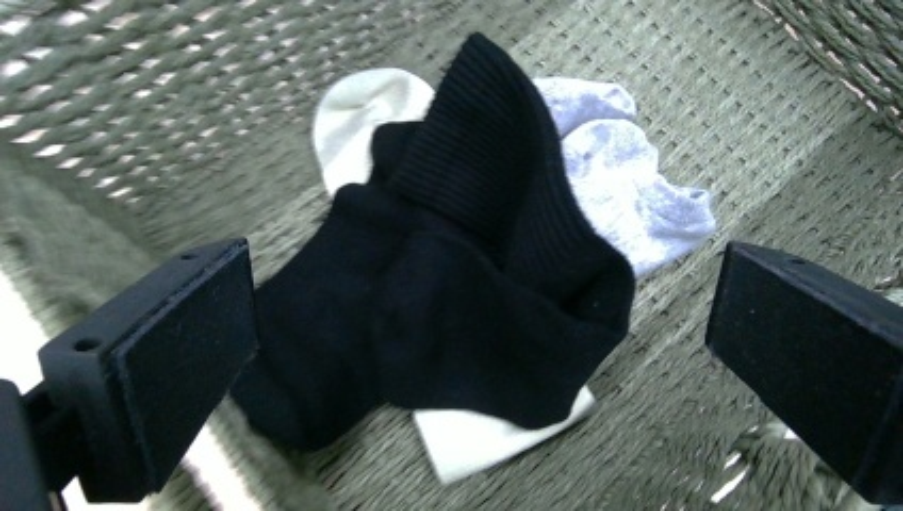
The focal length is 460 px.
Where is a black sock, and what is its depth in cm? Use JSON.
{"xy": [446, 286], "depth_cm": 19.9}
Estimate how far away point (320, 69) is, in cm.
24.2
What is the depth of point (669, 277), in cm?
24.5
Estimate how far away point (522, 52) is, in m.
0.276
